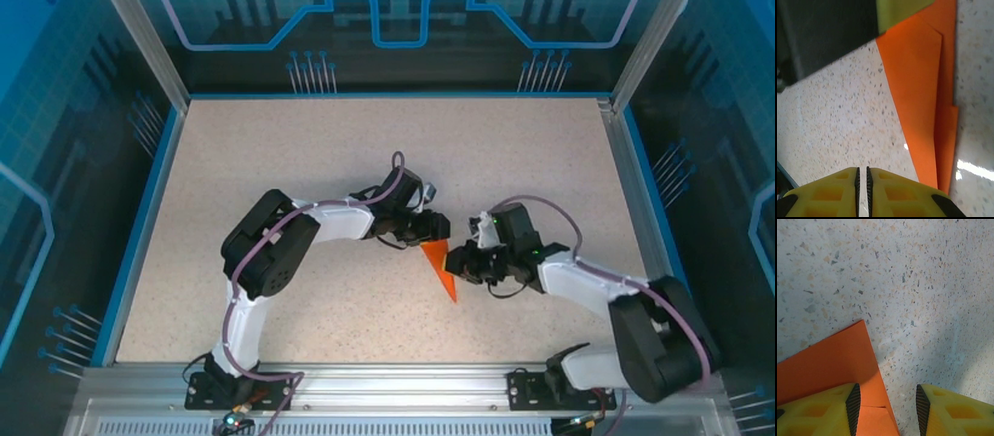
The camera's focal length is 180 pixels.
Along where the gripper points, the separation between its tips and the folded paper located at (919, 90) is 4.5cm.
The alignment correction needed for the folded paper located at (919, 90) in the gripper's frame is 3.8cm to the right and 3.2cm up.
